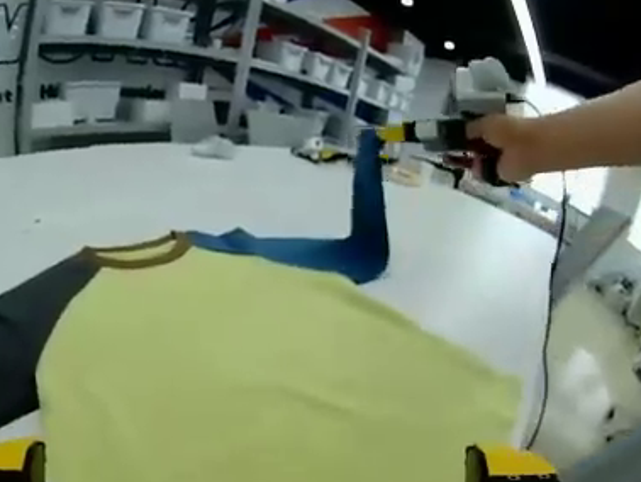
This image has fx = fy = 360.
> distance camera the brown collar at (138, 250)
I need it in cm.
38.0 centimetres
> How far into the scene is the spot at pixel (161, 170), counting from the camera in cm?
76.9 centimetres
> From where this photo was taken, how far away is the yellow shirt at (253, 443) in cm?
19.3 centimetres
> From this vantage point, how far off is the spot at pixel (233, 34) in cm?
278.7 centimetres
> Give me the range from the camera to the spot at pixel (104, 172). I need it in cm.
67.2 centimetres
